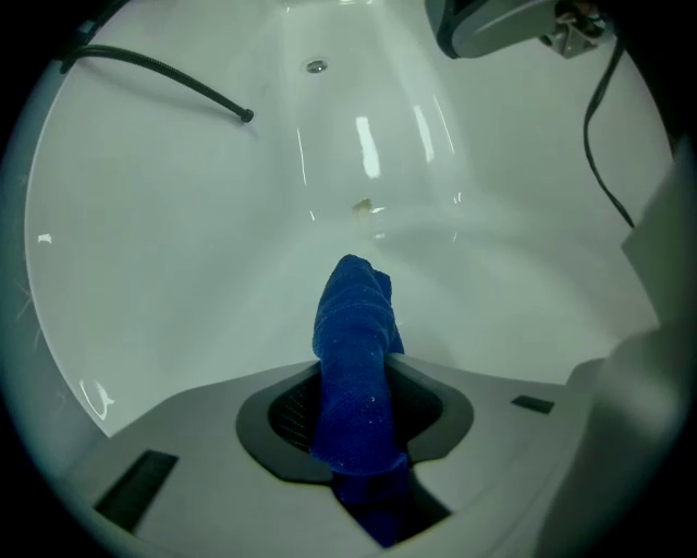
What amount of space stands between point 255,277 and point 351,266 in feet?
0.559

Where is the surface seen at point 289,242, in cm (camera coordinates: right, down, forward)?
(-11.9, -6.7, 30.8)

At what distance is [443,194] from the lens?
1.182ft

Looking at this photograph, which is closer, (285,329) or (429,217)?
(285,329)

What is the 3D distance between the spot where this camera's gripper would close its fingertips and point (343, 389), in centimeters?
3.7

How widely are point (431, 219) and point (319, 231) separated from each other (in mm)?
275

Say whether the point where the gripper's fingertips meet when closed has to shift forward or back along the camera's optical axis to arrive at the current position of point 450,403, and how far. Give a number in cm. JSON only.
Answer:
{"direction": "back", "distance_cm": 5.9}

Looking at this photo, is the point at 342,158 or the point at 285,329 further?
the point at 342,158

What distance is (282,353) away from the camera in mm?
140

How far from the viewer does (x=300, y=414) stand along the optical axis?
69 mm

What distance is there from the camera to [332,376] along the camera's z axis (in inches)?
3.20

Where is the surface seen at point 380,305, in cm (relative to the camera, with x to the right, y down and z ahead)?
(2.1, 2.0, 10.8)

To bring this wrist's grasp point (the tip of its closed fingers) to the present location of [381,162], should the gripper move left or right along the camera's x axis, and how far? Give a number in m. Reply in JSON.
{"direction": "right", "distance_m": 0.072}

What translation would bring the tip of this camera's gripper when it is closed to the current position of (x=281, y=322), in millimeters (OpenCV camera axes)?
(-85, -2, 64)

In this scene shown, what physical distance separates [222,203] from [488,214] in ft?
1.786

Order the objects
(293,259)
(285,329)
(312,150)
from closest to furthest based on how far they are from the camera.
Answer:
(285,329) → (293,259) → (312,150)

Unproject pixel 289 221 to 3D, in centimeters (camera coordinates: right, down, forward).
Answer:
(-12.8, -11.5, 32.5)

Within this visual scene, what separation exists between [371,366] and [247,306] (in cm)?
17.3

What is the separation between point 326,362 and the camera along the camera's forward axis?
0.290 ft

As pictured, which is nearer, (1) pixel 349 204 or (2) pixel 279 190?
(2) pixel 279 190

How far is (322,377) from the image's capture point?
0.084 m

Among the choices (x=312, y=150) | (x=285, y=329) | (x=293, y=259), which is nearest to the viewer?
(x=285, y=329)

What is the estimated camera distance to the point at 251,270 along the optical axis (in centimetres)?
21.5

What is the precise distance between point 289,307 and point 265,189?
227mm

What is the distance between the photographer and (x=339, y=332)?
0.314ft

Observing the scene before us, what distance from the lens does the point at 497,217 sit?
31.9cm

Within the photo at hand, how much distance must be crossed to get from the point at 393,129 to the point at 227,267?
48.6 cm
